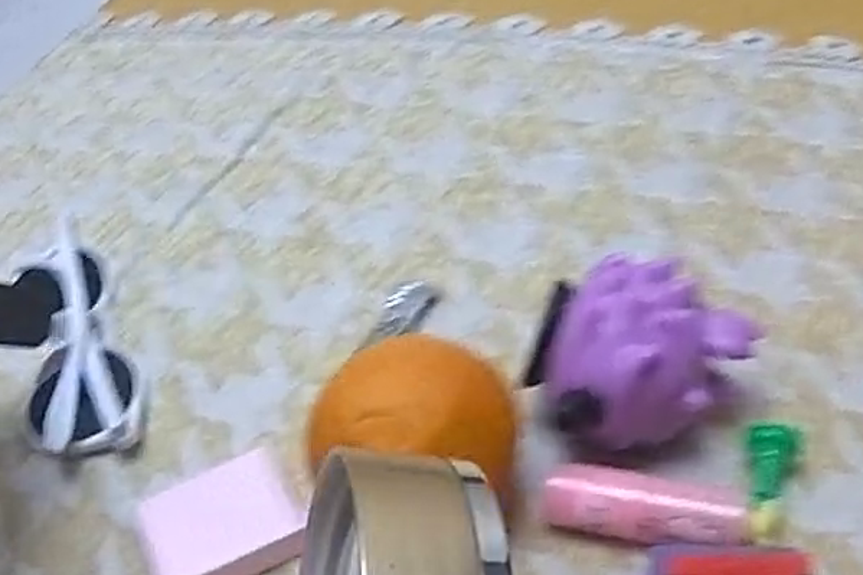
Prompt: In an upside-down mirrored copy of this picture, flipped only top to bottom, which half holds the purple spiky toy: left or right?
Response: right

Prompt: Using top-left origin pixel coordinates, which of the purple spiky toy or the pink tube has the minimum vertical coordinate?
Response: the purple spiky toy

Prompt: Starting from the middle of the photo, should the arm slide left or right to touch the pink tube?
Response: right

